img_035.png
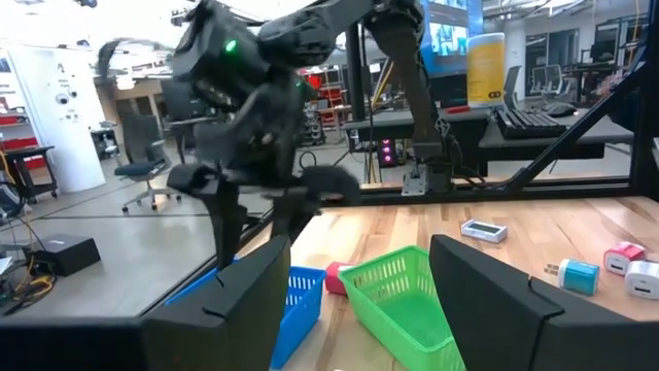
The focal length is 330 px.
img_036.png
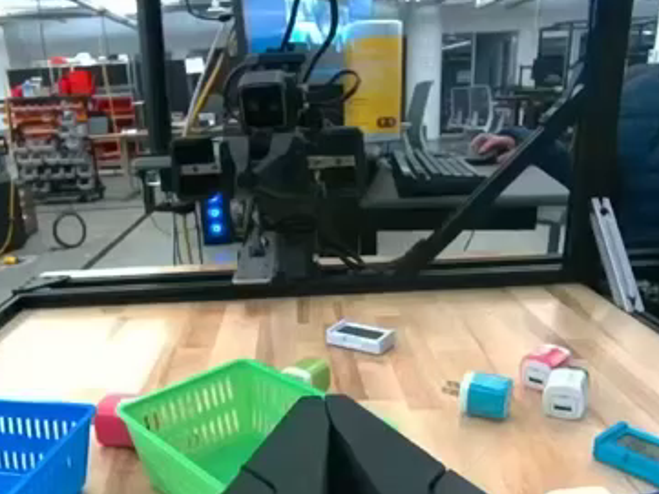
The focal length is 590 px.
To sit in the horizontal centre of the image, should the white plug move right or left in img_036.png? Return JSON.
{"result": "left"}
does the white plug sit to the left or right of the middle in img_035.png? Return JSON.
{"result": "right"}
